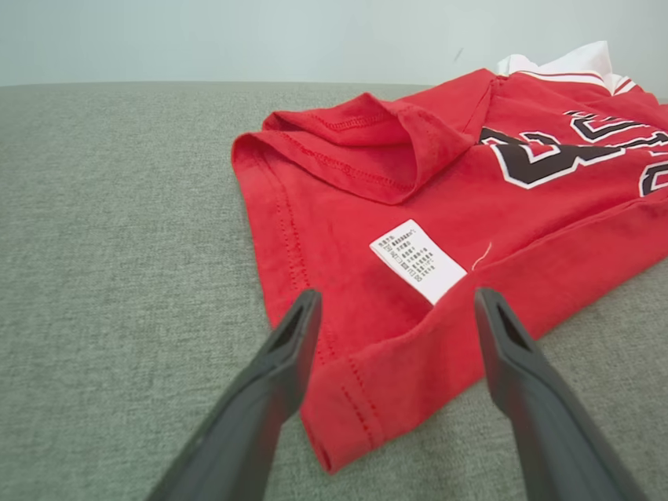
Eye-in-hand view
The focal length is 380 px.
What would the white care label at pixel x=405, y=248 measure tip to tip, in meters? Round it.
close to 0.03 m
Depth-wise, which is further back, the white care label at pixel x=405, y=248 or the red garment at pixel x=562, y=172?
The red garment is deeper.
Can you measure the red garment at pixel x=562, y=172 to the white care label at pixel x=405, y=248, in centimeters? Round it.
About 13 cm, straight-line.
